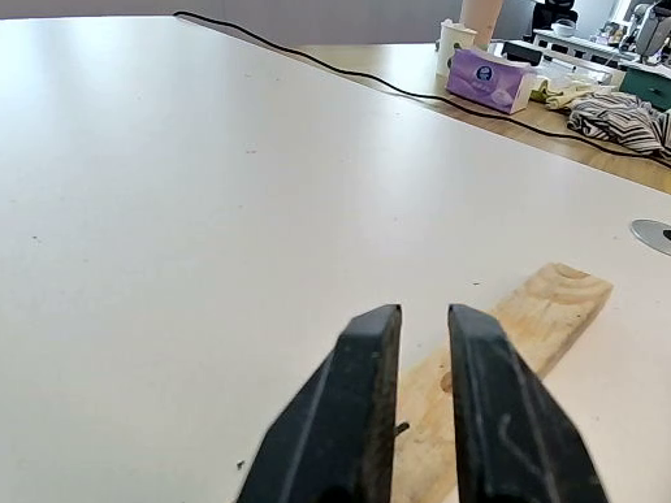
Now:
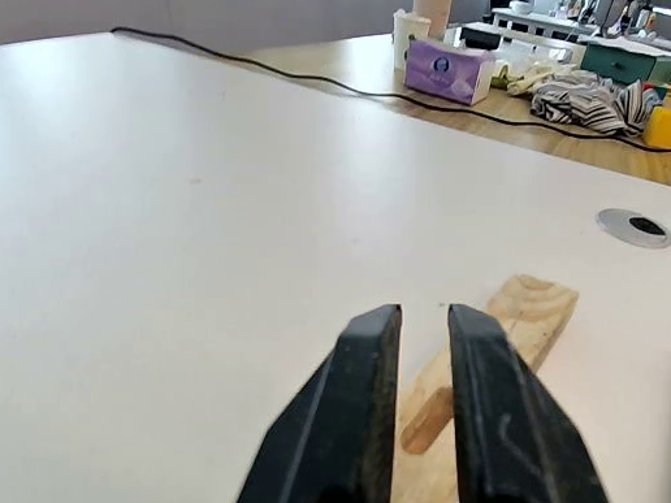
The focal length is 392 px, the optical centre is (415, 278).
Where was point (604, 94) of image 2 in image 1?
[642, 115]
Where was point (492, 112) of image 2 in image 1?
[530, 122]
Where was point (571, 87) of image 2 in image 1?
[610, 106]
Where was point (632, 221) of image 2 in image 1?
[666, 233]
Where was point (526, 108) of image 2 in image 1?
[563, 122]
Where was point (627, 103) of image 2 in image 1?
[665, 126]
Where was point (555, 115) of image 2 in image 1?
[593, 130]
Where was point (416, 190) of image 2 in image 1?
[455, 182]
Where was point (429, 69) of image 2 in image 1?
[472, 76]
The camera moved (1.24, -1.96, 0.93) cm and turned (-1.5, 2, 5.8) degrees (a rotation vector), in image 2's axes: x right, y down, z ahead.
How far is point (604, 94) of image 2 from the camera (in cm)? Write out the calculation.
Match in image 1: (642, 115)
Lens distortion: small
Corrected for the turn = (642, 115) rotated by (1.5, -2, -5.8) degrees = (609, 85)
Shift in y = 85 - 94 = -9 px, too small to triangulate
Estimated depth: about 61.6 cm
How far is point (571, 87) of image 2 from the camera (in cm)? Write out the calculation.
Match in image 1: (610, 106)
Lens distortion: small
Corrected for the turn = (610, 106) rotated by (1.5, -2, -5.8) degrees = (577, 78)
Shift in y = 78 - 87 = -9 px, too small to triangulate
Estimated depth: about 64.4 cm
